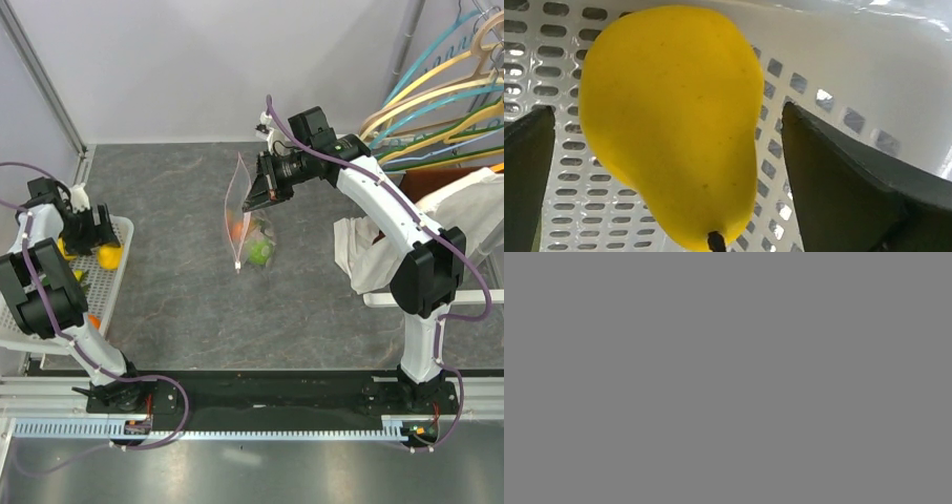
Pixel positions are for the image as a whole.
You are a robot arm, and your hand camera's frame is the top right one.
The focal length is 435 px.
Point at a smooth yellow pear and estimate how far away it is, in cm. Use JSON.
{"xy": [663, 112], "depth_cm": 13.8}
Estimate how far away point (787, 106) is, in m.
0.143
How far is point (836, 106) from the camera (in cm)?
15.2
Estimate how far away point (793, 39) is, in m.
0.165
